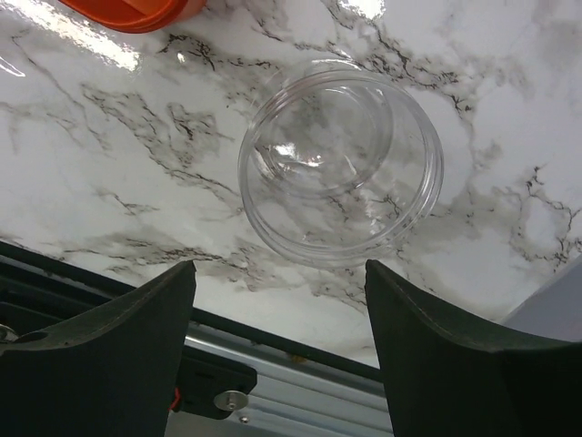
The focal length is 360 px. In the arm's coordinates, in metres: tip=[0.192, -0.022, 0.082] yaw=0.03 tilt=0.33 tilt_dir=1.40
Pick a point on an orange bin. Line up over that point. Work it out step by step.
Orange bin: pixel (124, 15)
Where the gripper would land: (273, 189)
Error right in the image ~ -0.045 m
Error up in the image ~ 0.091 m
Image right, in the arm's axes = (cos(yaw), sin(yaw)) = (cos(0.03), sin(0.03)) = (1.000, 0.030)
Image up, in the arm's axes = (-sin(yaw), cos(yaw)) = (-0.030, 1.000)
Move = error right * image right + error up * image up = -0.045 * (1.000, 0.030) + 0.091 * (-0.030, 1.000) = (-0.048, 0.090) m
Target = tip + move = (0.192, -0.022) + (-0.048, 0.090) = (0.144, 0.068) m
Distance to move = sqrt((-0.048)**2 + 0.090**2) = 0.102 m
Lined up to begin with (within 0.02 m)? 0.102 >= 0.02, so no
